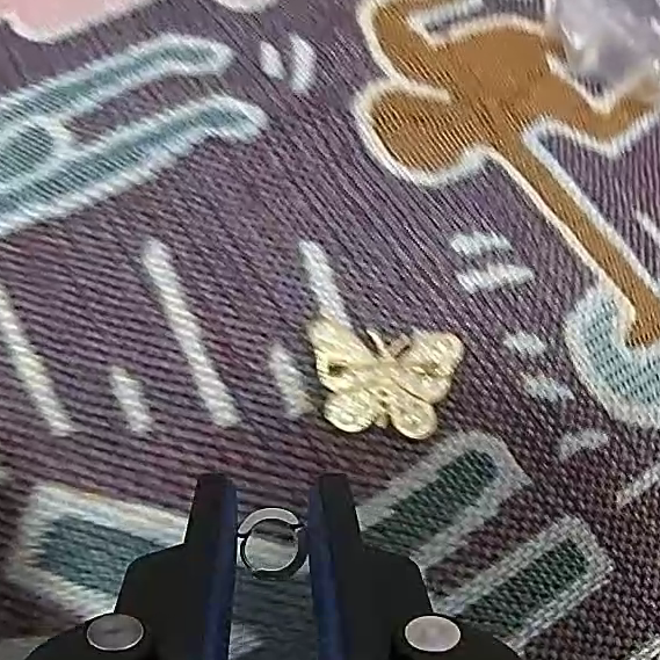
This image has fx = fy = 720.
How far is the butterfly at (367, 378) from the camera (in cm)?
19.6
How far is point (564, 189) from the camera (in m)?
0.24
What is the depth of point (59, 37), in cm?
26.3
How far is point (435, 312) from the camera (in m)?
0.20
